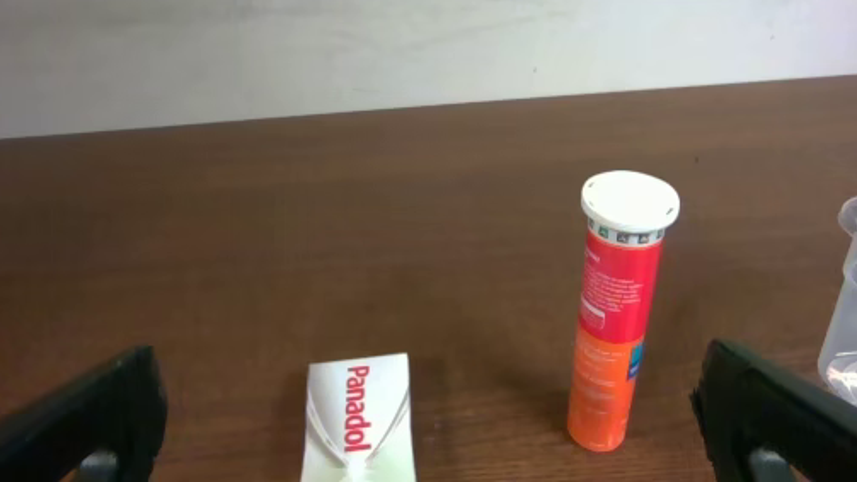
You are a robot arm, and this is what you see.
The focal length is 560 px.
Prompt: how much the gripper must go left-right, up-down and front-back for touching the white box at (356,389)? Roughly is fine. Reply in plain English.
Response: The arm brings its fingertips to the white box at (356,389) by translating the gripper 1 inch to the left, 5 inches down and 5 inches forward.

Prompt: Forward gap along the gripper's axis between gripper tips and the white cap? Roughly is fine. Reply in plain English.
Response: Counting only the direction the gripper points, the white cap is ahead of the jaw tips by 4 inches.

Prompt: How much lateral travel brings the tool tip in line with the white cap? Roughly is fine. Reply in plain English.
Response: The side-to-side move that centers the gripper on the white cap is 3 inches to the right.

